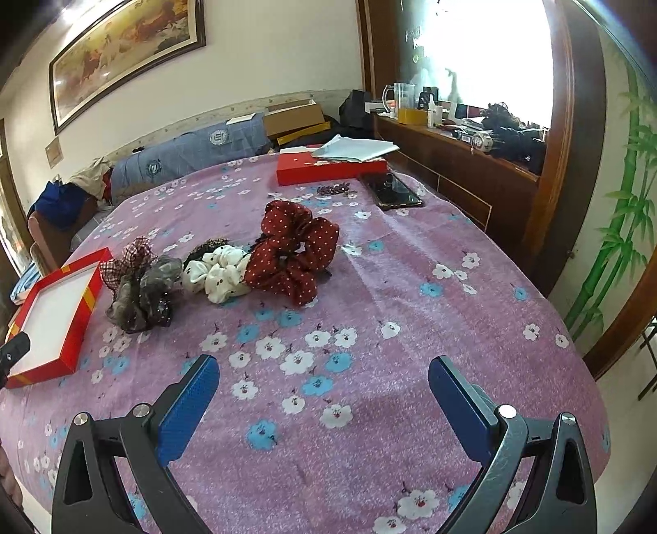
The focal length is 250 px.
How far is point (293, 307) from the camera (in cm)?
24.1
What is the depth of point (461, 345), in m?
0.192
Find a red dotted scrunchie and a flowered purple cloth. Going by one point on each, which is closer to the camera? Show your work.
Red dotted scrunchie: at (277, 269), depth ~ 22.7 cm
Flowered purple cloth: at (325, 429), depth ~ 15.4 cm
Comparison: 15.4 < 22.7
Closer: flowered purple cloth
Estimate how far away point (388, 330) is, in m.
0.213
